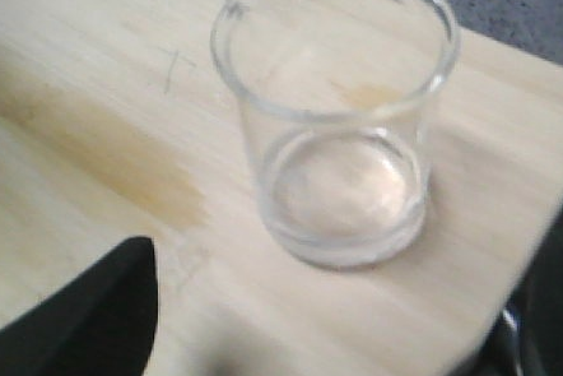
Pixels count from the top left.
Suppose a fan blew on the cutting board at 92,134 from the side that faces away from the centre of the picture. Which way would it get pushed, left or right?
right
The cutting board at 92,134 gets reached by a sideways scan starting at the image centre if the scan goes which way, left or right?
left
